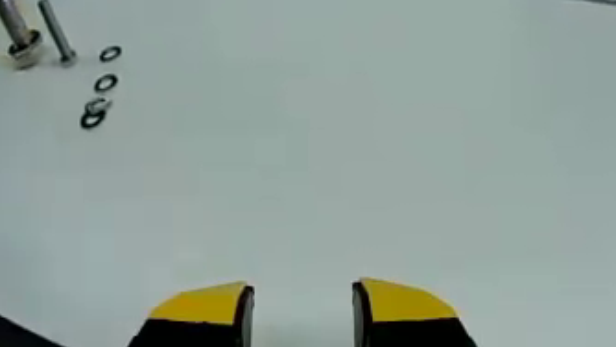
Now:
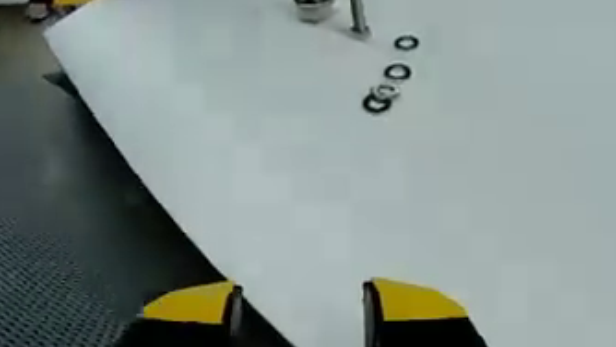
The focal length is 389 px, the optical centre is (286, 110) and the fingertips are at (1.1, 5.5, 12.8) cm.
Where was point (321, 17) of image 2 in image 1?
[34, 59]
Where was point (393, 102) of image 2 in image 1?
[107, 111]
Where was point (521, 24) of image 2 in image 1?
out of view
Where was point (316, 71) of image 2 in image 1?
[36, 110]
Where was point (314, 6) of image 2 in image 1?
[26, 51]
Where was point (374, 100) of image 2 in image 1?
[90, 116]
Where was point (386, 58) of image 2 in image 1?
[94, 74]
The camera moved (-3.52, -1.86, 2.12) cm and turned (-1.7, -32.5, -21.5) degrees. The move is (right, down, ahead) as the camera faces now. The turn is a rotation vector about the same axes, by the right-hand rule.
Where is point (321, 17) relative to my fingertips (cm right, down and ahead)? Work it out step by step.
Same point in image 1: (34, 59)
Lens distortion: too large to triangulate
Depth by eye ≈ 33.2 cm
Right of the camera ≈ 3.1 cm
Down from the camera ≈ -8.1 cm
From the fingertips = (right, down, depth) - fingertips = (3.1, -8.1, 33.2) - (1.1, 5.5, 12.8) = (2.0, -13.6, 20.4) cm
Between the fingers? no
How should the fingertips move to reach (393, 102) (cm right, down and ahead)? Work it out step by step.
Same point in image 1: (107, 111)
Lens distortion: too large to triangulate
Depth by eye ≈ 23.9 cm
Right of the camera ≈ 6.8 cm
Down from the camera ≈ -0.5 cm
From the fingertips = (right, down, depth) - fingertips = (6.8, -0.5, 23.9) - (1.1, 5.5, 12.8) = (5.7, -6.0, 11.1) cm
Between the fingers? no
